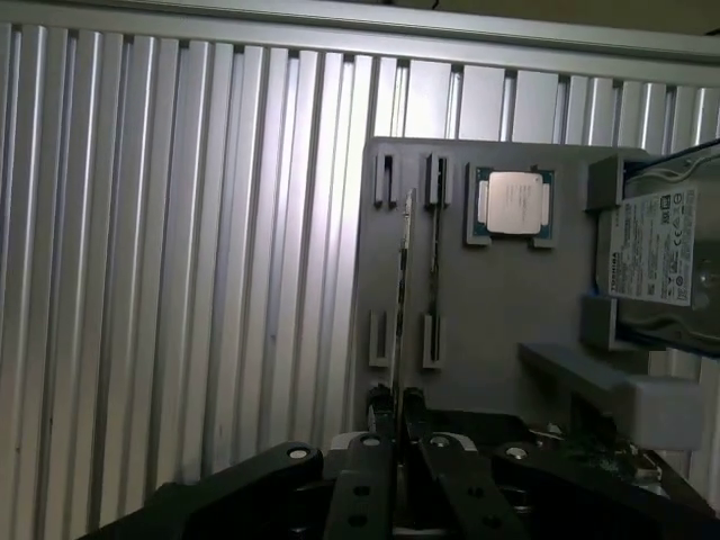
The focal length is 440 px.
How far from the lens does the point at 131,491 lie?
31.9 centimetres

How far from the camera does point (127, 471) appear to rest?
1.048 feet

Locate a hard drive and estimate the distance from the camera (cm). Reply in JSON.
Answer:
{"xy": [663, 243], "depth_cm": 24.2}

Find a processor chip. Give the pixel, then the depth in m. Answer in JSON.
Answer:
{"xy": [511, 206], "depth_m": 0.301}

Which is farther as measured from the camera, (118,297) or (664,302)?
(118,297)

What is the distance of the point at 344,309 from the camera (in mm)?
322

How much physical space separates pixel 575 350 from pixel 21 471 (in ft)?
1.349

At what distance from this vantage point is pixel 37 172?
12.54 inches

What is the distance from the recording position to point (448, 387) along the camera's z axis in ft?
1.037

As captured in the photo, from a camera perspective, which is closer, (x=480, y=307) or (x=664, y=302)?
(x=664, y=302)

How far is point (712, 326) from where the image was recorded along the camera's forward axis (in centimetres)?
20.6

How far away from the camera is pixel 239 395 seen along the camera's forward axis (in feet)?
1.053

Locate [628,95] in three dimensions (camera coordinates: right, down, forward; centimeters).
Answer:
(19.8, -13.2, 32.2)

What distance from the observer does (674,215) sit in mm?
234

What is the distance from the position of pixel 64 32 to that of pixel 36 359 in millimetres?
239

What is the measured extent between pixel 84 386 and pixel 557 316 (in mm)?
345

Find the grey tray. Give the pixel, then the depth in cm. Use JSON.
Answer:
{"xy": [495, 304], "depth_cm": 31.6}

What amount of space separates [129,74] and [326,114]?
14.6 cm

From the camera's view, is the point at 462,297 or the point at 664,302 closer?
the point at 664,302

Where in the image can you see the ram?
(402,282)

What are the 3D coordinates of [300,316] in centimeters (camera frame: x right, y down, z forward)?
(-4.2, 3.0, 32.1)
